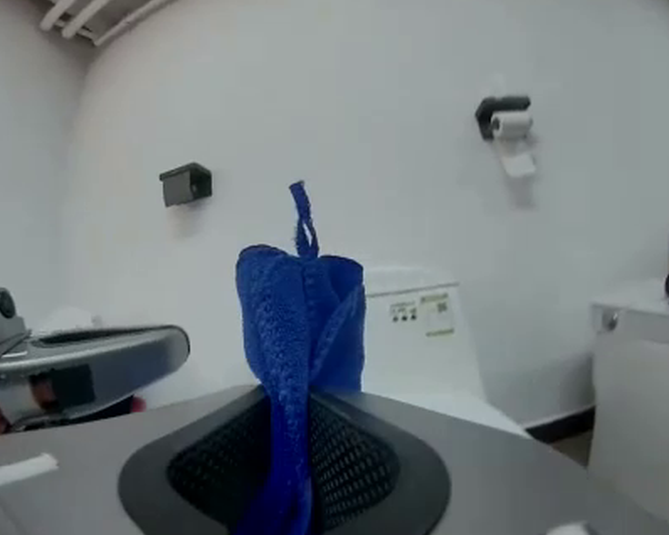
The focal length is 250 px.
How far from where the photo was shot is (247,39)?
0.865m

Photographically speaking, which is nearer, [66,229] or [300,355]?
[300,355]

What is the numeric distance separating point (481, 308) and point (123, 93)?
6.480 feet

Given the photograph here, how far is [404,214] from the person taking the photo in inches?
31.10

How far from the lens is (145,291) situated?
881 mm

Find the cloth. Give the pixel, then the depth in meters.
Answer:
[300, 310], 0.106 meters

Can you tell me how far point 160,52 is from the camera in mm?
927

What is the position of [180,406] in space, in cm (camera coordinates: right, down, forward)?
(-5.2, 4.9, 7.2)

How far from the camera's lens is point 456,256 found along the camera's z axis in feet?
2.525

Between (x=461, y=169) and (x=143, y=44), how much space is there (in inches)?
73.03

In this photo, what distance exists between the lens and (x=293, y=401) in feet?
0.311

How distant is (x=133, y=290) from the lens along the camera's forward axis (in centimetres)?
88.7

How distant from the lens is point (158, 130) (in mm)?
906

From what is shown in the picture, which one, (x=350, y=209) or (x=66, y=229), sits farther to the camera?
(x=66, y=229)

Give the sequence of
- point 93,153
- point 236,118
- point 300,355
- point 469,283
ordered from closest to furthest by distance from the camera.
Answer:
point 300,355 → point 469,283 → point 236,118 → point 93,153

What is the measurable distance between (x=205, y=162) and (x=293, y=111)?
39.6 cm

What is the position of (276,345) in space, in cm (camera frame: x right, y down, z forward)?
(-2.3, 3.2, 10.0)

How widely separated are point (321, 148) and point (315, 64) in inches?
15.13

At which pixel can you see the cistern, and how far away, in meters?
(426, 317), 0.453 meters
